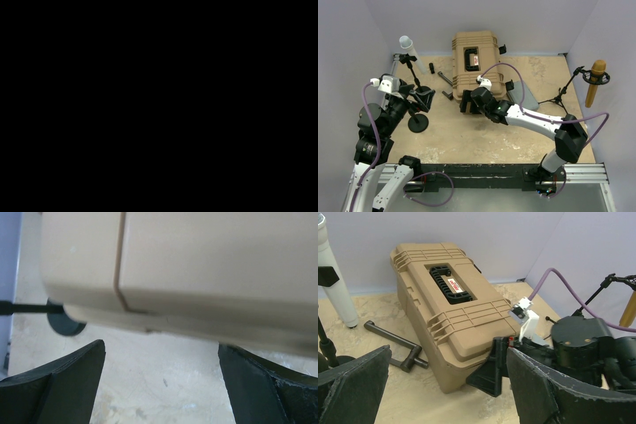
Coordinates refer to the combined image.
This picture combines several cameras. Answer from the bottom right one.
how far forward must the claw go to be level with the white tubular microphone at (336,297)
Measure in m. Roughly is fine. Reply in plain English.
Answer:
The forward offset of the white tubular microphone at (336,297) from the gripper's fingertips along the tool axis is 0.15 meters.
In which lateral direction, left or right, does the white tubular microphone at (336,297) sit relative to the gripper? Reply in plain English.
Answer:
The white tubular microphone at (336,297) lies to the gripper's left.
